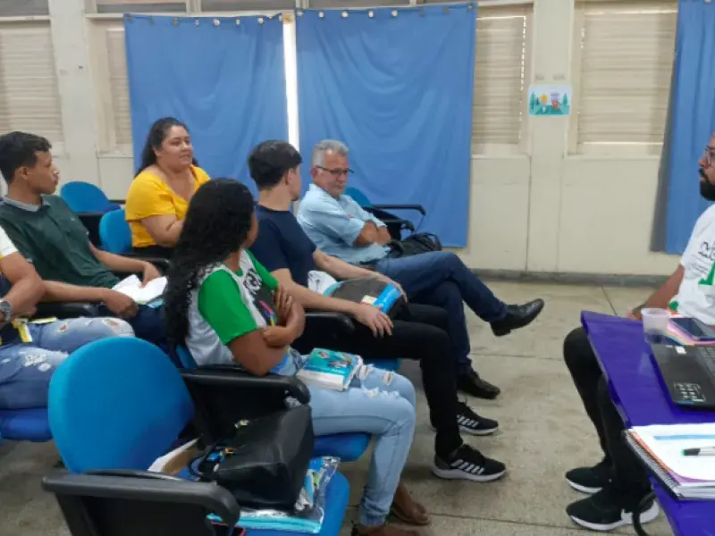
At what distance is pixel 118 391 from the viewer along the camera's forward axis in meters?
1.31

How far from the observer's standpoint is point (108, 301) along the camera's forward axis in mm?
2184

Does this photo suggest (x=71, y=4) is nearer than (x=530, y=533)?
No

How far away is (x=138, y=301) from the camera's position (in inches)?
90.2

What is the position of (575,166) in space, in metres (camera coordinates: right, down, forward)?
(1.52, -0.71, 4.32)

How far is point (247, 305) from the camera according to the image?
1564mm

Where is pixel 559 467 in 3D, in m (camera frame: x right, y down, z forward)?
(0.73, 0.72, 2.23)

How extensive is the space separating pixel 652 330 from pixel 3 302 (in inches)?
73.2

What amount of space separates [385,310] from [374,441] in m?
0.60

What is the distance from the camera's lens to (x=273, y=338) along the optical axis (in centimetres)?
163

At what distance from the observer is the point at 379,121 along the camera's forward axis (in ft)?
14.3

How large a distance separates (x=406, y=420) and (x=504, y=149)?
3215mm

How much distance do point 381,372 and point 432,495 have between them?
21.5 inches

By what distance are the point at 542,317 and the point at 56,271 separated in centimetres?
271

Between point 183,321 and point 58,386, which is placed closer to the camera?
point 58,386

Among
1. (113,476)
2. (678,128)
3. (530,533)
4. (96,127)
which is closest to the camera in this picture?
(113,476)

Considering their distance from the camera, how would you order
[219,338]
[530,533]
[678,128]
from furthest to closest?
[678,128] → [530,533] → [219,338]

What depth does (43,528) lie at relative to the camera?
196cm

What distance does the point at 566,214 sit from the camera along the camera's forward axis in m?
4.42

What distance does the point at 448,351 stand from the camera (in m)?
2.12

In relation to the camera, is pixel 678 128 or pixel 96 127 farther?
pixel 96 127

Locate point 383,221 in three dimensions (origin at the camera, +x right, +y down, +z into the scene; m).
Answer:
(0.15, -0.27, 3.56)

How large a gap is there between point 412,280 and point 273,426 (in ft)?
4.95
